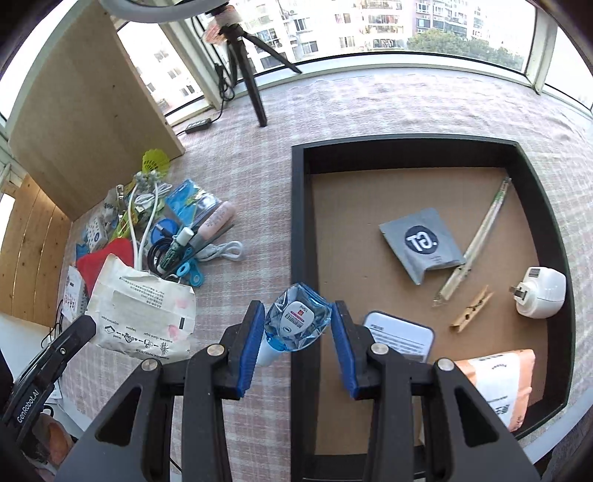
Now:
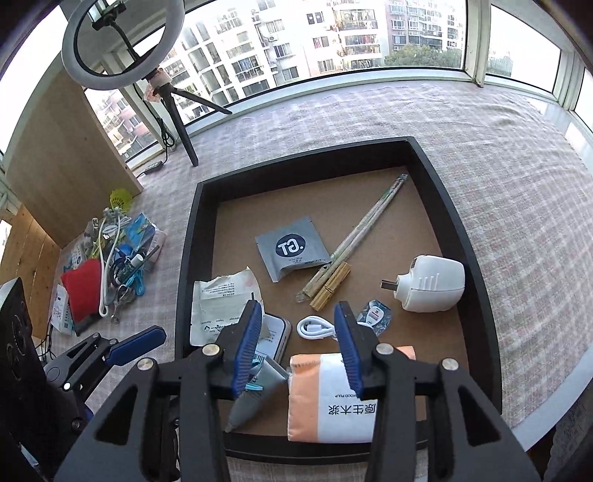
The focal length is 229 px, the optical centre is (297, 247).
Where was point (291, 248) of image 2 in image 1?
[423, 244]
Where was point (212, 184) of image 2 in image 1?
[315, 150]
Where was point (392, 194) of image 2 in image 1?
[502, 196]
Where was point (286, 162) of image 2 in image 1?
[412, 141]
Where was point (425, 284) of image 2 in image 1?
[548, 294]
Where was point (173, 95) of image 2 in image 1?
[243, 39]
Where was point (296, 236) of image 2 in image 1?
[425, 229]
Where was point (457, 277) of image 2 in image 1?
[563, 289]
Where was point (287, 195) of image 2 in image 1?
[403, 177]
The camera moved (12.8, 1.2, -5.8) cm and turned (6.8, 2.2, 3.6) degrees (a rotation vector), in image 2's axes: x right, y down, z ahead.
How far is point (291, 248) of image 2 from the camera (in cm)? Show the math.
Same point in image 1: (423, 244)
Lens distortion: too large to triangulate
Depth: about 26.9 cm
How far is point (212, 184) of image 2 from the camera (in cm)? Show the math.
Same point in image 1: (315, 150)
Lens distortion: too large to triangulate
Depth: about 31.0 cm
